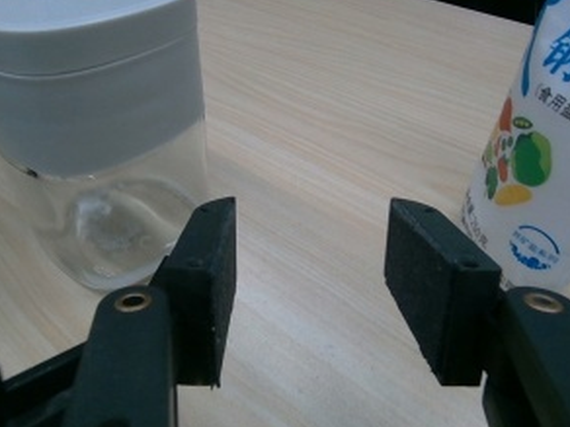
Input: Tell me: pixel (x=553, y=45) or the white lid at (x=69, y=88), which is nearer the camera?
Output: the white lid at (x=69, y=88)
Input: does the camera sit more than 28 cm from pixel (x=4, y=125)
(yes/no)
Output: no
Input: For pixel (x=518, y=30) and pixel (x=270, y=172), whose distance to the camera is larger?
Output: pixel (x=518, y=30)
